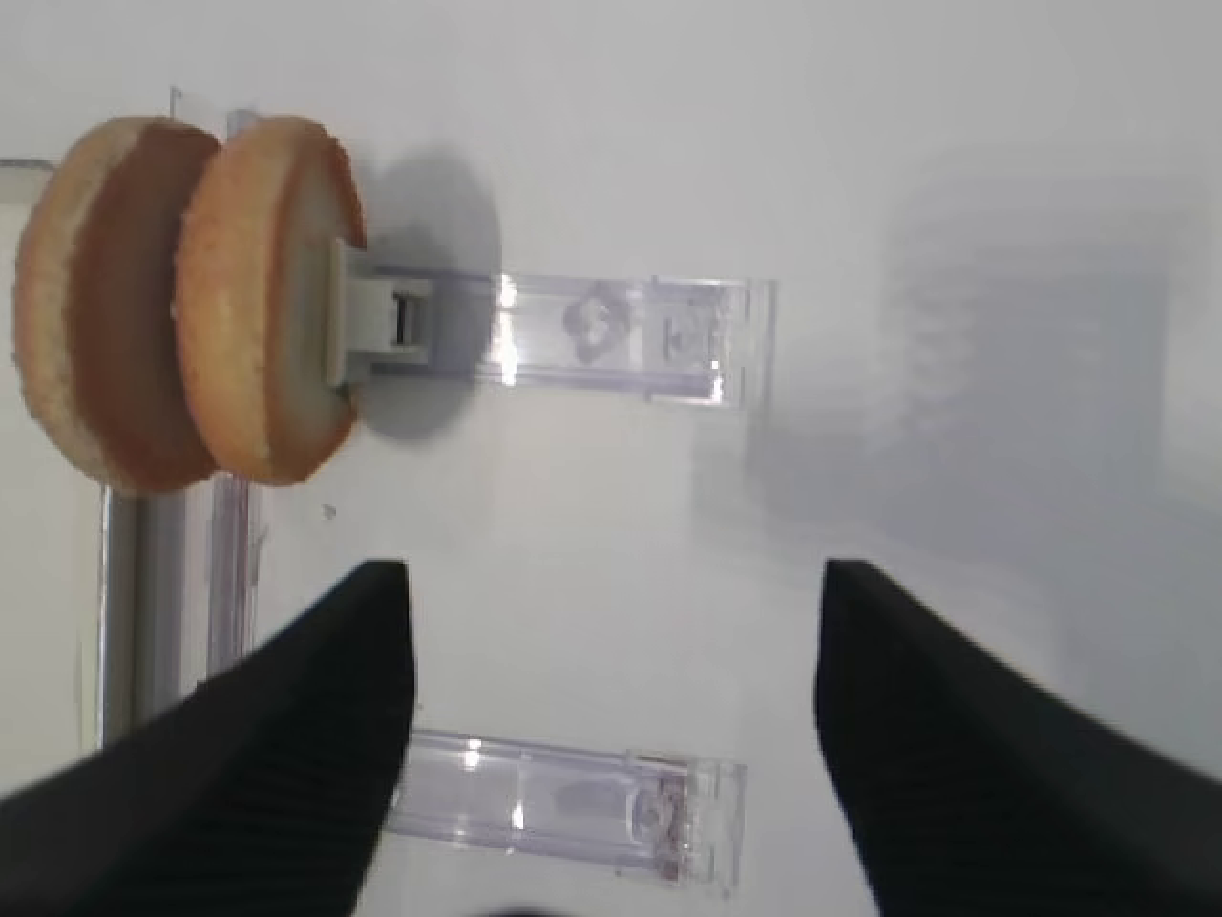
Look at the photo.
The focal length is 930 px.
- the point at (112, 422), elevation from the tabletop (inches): 4
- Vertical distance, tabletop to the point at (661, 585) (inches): 0
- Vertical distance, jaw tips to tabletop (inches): 7
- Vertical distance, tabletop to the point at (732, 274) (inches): 0
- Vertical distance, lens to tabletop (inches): 11
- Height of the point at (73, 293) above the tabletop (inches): 4
